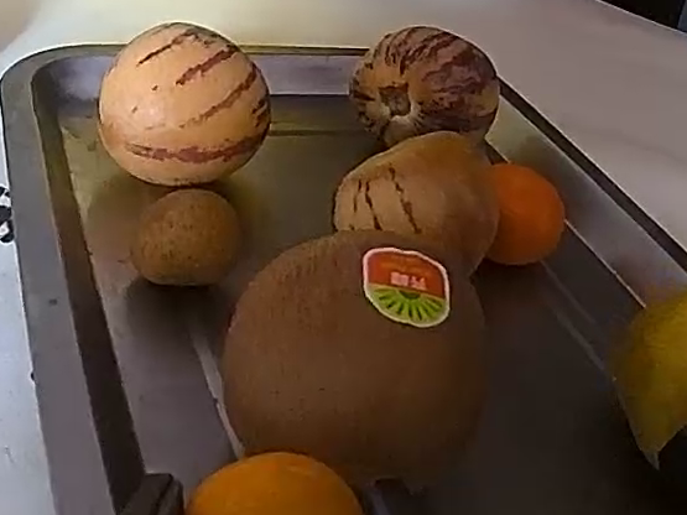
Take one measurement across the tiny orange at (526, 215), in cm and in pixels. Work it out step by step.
Physical size ≈ 3.1 cm
Edge pixels: (524, 266), (529, 166)
Size in pixels = sqrt((529 - 524)^2 + (266 - 166)^2) = 100 px
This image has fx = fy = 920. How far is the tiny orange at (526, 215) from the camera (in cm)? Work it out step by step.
Depth = focal length * physical size / size in pixels = 920 * 3.1 / 100 = 28.5 cm
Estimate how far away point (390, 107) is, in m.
0.320
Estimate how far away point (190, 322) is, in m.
0.239
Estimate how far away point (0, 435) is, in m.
0.198
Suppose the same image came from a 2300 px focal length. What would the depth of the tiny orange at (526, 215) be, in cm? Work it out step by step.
Depth = focal length * physical size / size in pixels = 2300 * 3.1 / 100 = 71.3 cm
